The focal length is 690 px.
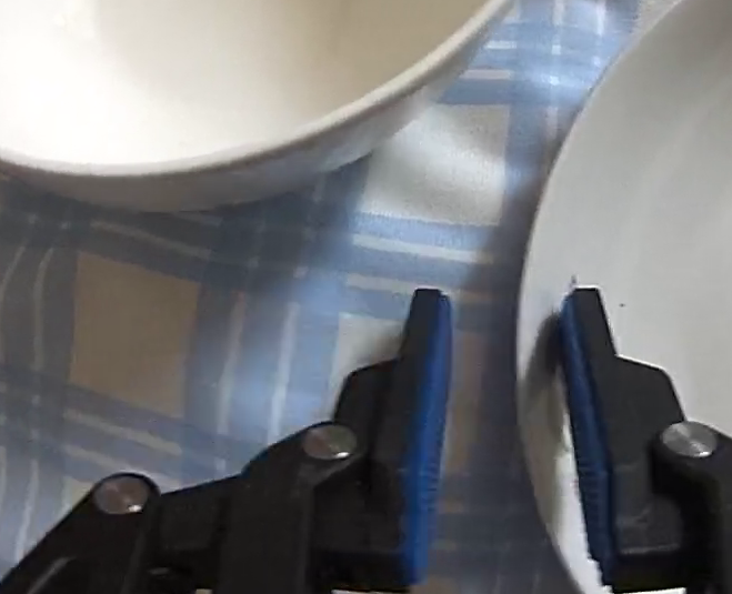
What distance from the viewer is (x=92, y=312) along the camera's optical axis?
0.140 m

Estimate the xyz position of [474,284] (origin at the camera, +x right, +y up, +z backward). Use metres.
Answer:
(0.021, 0.002, -0.134)

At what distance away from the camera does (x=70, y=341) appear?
140 millimetres

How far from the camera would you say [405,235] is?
0.137 metres

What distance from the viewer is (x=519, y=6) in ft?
0.469

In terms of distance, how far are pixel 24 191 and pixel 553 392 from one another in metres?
0.122

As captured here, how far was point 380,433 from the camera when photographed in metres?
0.089

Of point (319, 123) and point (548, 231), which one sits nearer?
point (319, 123)

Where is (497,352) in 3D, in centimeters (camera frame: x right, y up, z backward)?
(2.5, -1.1, -13.3)

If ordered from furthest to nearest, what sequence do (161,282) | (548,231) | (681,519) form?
(161,282)
(548,231)
(681,519)

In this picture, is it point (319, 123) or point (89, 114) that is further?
point (89, 114)

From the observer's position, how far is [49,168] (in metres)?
0.084

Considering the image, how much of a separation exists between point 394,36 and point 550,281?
0.058m

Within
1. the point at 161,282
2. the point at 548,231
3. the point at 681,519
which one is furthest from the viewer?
the point at 161,282

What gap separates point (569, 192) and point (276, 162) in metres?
0.058

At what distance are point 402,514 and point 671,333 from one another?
0.085m

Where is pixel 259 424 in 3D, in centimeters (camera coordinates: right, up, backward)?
(-2.1, -2.5, -13.2)

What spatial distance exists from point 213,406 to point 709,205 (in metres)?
0.113

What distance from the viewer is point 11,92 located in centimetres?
11.5

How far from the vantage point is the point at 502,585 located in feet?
0.432

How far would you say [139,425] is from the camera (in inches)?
5.41

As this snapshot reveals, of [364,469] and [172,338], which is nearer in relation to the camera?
[364,469]

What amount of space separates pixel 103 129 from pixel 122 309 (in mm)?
37
